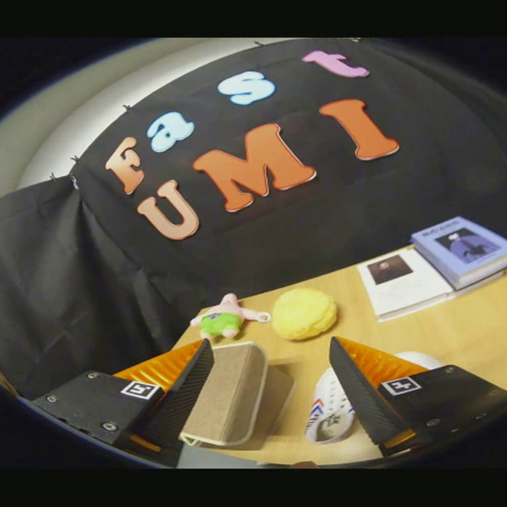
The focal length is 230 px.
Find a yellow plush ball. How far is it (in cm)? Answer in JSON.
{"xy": [303, 314], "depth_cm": 46.0}
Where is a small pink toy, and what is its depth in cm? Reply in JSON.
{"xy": [222, 321], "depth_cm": 63.4}
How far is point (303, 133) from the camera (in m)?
0.635
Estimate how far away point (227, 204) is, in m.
0.823
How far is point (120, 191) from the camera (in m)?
0.880
